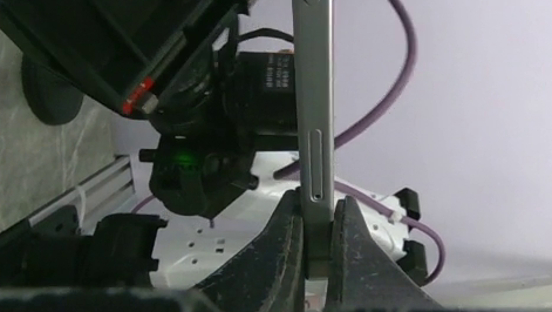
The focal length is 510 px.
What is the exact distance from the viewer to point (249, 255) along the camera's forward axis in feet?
0.316

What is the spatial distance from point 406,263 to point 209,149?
0.223 metres

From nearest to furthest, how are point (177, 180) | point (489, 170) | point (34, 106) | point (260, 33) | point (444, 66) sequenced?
point (177, 180) → point (34, 106) → point (260, 33) → point (444, 66) → point (489, 170)

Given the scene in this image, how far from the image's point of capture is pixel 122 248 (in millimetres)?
539

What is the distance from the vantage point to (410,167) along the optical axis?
83.7 centimetres

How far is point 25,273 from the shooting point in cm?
56.5

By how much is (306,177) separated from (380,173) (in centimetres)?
74.9

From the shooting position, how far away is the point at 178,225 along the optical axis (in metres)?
0.560

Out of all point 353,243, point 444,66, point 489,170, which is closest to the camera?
point 353,243

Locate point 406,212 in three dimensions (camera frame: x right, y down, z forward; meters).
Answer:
(0.129, 0.056, 0.488)

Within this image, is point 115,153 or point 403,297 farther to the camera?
point 115,153

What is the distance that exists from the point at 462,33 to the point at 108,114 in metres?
0.556

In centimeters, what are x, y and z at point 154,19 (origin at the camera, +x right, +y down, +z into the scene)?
(-5.6, -6.4, 24.4)

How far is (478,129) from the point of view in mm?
811

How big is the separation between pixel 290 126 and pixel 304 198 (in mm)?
218

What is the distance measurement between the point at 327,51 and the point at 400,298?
4.8cm

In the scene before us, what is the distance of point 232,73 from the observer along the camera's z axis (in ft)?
1.086

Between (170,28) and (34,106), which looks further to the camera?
(34,106)

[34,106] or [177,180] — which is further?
[34,106]

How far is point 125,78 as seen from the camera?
0.239 meters

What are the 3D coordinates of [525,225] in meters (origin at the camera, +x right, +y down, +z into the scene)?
(0.453, 0.127, 0.867)

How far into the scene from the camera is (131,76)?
0.240 m

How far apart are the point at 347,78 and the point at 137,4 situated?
578 millimetres
